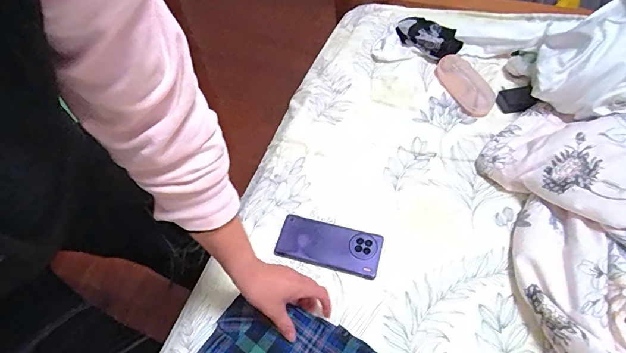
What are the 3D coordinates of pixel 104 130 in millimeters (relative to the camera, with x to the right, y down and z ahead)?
(-177, -39, 339)

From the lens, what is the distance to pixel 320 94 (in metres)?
0.86

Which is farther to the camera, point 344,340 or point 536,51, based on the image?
point 536,51

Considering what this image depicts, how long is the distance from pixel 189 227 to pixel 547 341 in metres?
0.51

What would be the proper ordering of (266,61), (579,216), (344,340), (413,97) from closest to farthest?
(344,340), (579,216), (413,97), (266,61)

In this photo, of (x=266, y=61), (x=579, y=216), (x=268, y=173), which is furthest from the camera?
(x=266, y=61)

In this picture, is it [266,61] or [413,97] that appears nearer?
[413,97]

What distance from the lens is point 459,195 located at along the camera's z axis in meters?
0.70

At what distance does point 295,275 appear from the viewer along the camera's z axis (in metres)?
0.54

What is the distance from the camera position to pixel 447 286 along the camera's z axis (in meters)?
0.61

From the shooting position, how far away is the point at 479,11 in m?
1.02

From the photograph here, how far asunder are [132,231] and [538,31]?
2.958 feet

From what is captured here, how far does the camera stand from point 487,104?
0.81m

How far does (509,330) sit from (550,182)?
0.24 meters

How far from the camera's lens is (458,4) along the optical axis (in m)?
1.00

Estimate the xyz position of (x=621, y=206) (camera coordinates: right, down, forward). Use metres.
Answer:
(0.443, 0.042, 0.575)

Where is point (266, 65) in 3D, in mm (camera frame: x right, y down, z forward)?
(-203, -481, 1735)

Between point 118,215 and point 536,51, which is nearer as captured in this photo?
point 118,215

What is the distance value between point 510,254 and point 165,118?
55.9 cm

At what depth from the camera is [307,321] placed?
0.56 m

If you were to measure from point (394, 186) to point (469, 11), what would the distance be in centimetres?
59.1

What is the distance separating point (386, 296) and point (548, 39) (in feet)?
2.06

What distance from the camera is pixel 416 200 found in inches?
27.77
